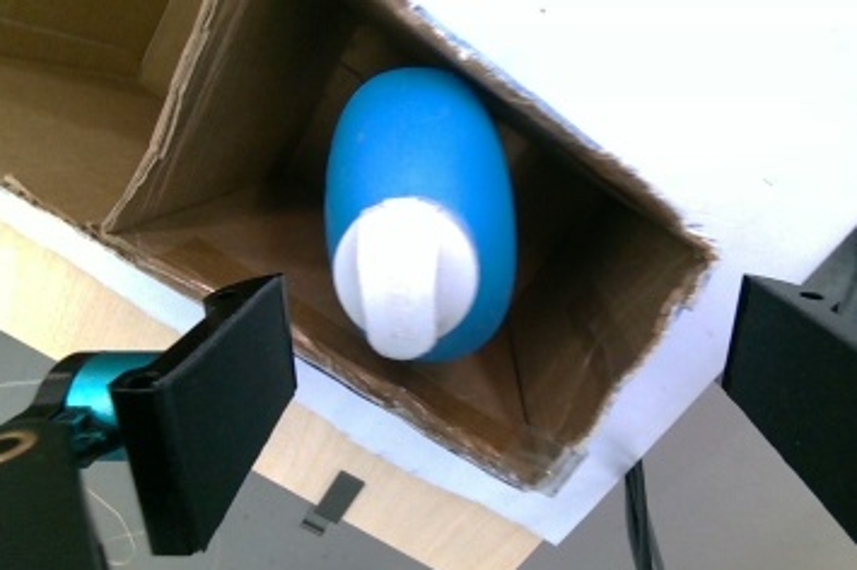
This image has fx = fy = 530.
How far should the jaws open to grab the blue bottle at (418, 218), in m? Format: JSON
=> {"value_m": 0.049}
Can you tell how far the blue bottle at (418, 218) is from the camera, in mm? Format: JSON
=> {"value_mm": 111}
